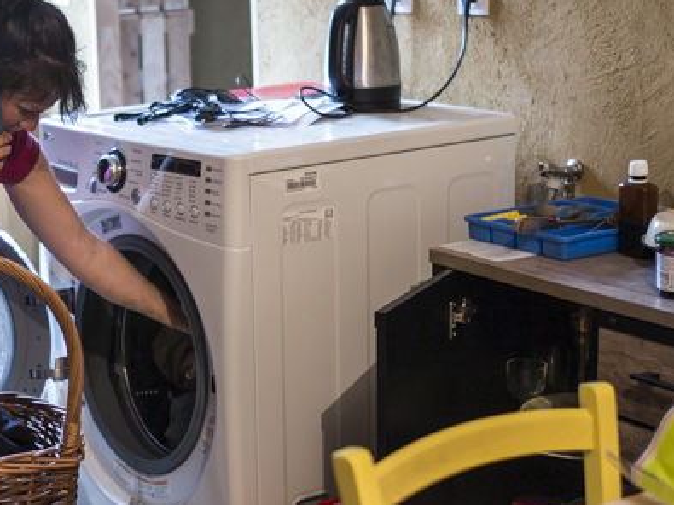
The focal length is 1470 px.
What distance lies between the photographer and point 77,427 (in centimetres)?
229

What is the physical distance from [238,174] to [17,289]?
31.6 inches

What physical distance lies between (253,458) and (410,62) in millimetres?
1114

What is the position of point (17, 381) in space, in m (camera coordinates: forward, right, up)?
(3.10, -0.68, -0.28)

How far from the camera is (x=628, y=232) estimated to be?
2.59 meters

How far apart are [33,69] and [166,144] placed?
46 centimetres

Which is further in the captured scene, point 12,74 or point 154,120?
point 154,120

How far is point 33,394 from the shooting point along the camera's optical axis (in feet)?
10.1

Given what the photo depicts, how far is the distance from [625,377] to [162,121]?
1061mm

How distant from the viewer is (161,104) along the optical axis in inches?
119

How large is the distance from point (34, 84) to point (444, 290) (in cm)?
80

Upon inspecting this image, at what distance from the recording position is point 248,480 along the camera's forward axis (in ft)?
8.58

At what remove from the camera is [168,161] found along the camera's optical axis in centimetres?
262

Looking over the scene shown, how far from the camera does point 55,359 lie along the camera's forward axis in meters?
3.01

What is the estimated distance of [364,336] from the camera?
2749mm

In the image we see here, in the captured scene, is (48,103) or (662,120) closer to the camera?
(48,103)

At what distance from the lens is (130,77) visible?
14.7 ft

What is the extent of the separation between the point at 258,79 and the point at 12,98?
4.89 ft

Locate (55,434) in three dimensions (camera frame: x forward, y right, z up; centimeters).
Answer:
(256, -50, -32)

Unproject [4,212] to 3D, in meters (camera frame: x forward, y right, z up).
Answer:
(4.73, -1.09, 0.13)

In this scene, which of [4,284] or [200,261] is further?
[4,284]
